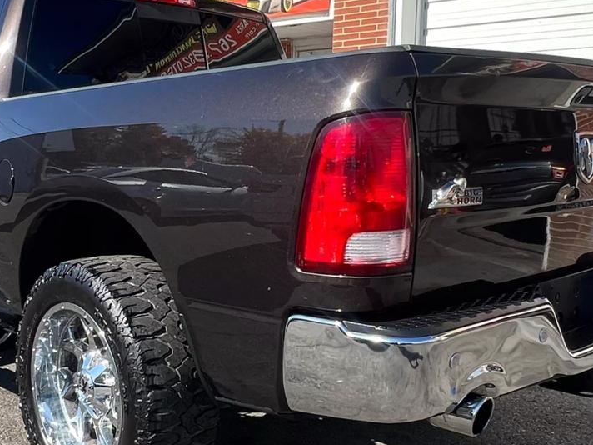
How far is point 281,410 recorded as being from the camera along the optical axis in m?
2.22

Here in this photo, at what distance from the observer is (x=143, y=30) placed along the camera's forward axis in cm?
362

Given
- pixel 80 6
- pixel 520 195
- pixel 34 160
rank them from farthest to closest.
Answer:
pixel 80 6 → pixel 34 160 → pixel 520 195

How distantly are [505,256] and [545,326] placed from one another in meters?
0.23

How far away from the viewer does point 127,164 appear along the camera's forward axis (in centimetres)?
252

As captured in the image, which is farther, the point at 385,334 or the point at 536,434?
the point at 536,434

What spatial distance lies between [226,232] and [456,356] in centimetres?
72

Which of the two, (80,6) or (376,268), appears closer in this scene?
(376,268)

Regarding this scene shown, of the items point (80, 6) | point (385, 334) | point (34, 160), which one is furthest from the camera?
point (80, 6)

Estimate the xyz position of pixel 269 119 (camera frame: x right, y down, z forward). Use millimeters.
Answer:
(-80, -297, 2137)

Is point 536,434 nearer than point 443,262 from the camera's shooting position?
No

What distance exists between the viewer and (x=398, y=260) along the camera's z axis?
205cm

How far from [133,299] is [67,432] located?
0.73 meters

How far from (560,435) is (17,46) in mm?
3144

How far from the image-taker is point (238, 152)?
7.19 ft

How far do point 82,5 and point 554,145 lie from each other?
2.21 meters

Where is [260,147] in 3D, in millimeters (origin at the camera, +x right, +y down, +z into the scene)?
(-106, -218, 2143)

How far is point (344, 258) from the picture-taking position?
202 cm

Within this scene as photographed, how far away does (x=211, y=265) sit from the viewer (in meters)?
2.27

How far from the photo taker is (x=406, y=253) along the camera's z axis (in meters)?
2.06

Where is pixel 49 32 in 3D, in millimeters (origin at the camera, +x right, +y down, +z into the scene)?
(-1144, -882, 3335)

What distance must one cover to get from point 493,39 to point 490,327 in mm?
5224

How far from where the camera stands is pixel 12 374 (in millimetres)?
4241
